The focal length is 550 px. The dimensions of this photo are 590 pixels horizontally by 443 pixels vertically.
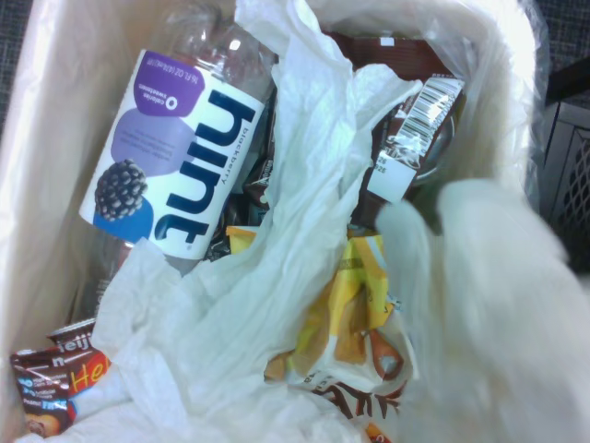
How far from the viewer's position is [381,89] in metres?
0.247

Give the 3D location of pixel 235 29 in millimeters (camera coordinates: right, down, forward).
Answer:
(-31, -90, 255)

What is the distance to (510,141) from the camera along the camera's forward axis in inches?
8.88

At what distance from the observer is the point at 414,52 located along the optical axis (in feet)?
0.842

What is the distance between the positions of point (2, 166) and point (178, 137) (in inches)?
2.78

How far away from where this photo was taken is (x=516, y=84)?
0.742ft

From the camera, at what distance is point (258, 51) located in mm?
255

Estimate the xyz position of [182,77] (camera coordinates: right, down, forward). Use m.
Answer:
(-0.053, -0.064, 0.242)

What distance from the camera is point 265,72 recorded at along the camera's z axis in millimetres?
257

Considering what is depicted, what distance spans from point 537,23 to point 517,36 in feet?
0.036

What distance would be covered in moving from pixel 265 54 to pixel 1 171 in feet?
0.403

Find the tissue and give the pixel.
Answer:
(499, 305)

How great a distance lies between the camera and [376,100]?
9.71 inches

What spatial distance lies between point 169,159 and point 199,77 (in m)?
0.038

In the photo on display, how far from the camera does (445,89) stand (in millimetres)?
247
